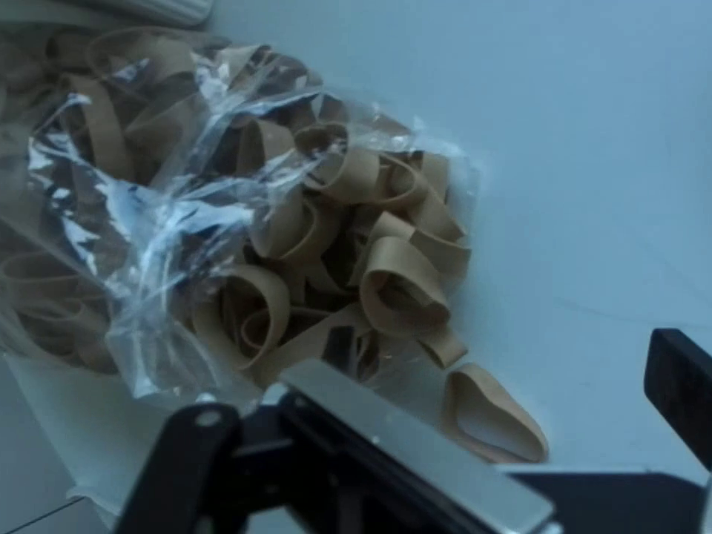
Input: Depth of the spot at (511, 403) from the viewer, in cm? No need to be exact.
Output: Approximately 22cm.
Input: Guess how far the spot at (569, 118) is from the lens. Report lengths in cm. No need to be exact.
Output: Approximately 20cm.
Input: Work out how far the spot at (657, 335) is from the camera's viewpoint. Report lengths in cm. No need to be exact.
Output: Approximately 15cm.
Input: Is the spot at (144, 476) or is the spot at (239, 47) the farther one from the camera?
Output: The spot at (239, 47).
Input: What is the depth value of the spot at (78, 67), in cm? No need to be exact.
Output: Approximately 23cm.
